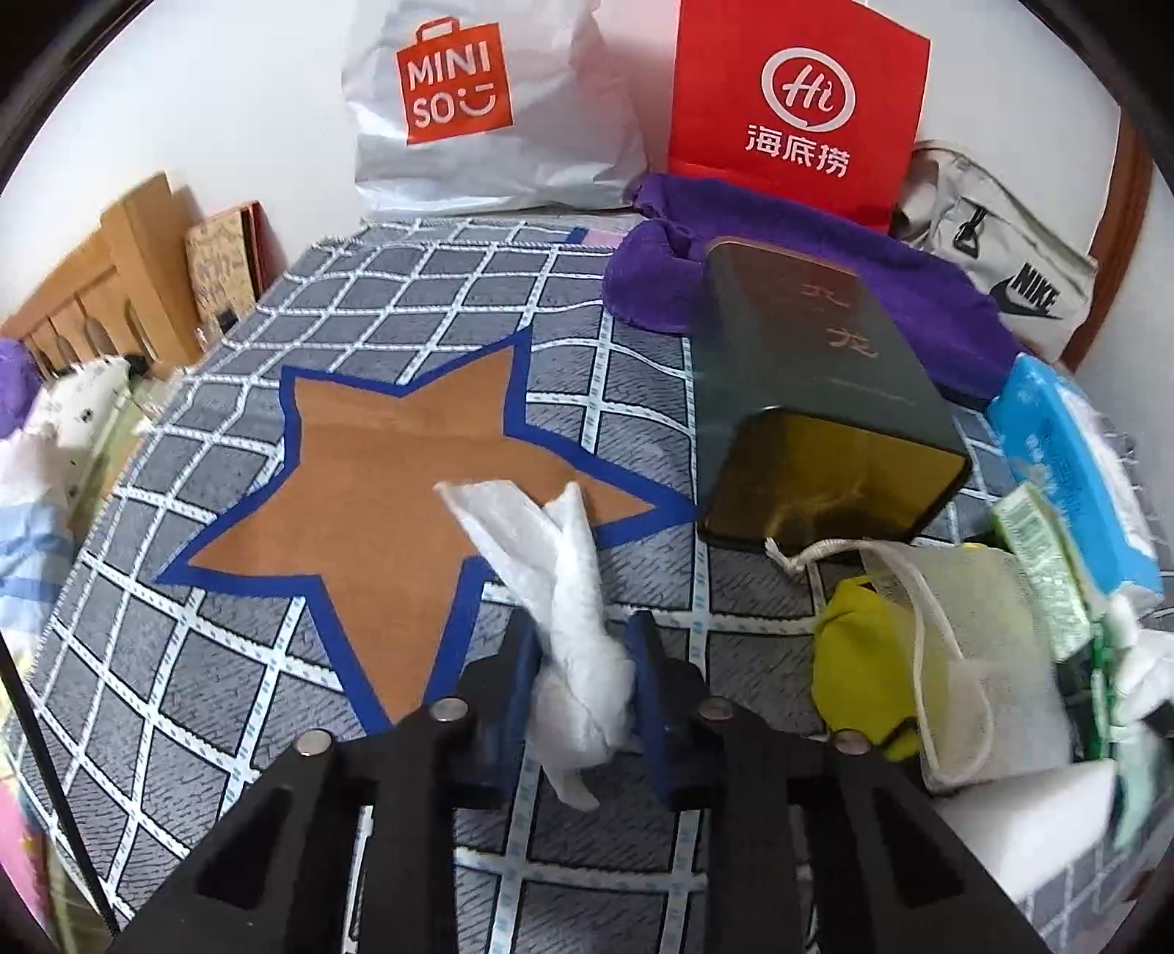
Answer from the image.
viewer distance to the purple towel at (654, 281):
19 centimeters
